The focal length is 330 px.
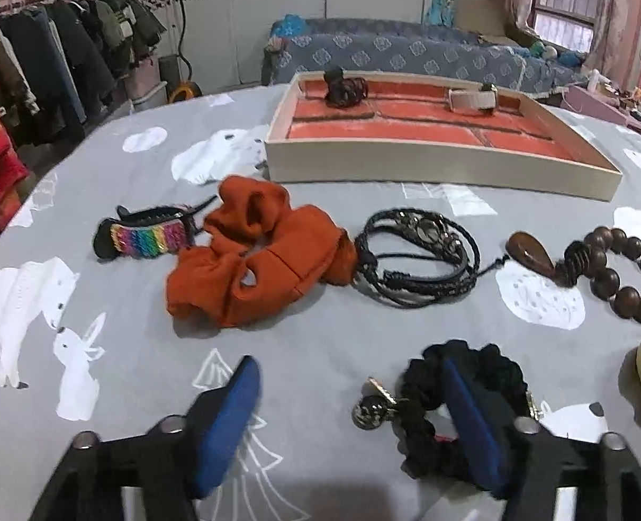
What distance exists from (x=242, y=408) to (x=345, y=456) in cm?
4.6

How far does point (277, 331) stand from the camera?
150 mm

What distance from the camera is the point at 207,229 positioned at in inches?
6.56

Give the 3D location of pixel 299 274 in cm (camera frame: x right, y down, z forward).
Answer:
(-0.9, 0.6, 13.9)

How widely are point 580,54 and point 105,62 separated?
11.550 feet

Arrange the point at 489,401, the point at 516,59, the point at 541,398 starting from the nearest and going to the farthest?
the point at 489,401 < the point at 541,398 < the point at 516,59

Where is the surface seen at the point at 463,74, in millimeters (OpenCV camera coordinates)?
(705, -962, 1359)

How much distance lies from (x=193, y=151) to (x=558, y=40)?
3.673m

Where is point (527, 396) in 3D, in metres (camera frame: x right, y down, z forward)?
(0.082, 0.054, 0.103)

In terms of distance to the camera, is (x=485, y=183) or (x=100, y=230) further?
(x=485, y=183)

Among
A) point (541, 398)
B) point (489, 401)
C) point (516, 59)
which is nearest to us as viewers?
point (489, 401)

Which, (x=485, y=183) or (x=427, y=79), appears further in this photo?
(x=427, y=79)

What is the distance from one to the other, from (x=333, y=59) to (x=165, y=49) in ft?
7.806

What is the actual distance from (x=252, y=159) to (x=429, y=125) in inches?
7.56

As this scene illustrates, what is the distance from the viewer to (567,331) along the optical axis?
13.7cm

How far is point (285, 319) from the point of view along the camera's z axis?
0.155 m

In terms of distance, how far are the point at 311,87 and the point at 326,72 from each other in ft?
0.172

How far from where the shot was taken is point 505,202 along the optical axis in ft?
0.724

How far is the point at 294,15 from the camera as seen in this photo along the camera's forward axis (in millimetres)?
2346

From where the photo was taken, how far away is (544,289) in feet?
0.520

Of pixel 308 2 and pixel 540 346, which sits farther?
pixel 308 2

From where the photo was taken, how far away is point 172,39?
8.062 feet

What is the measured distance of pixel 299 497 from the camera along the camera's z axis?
9.7 cm
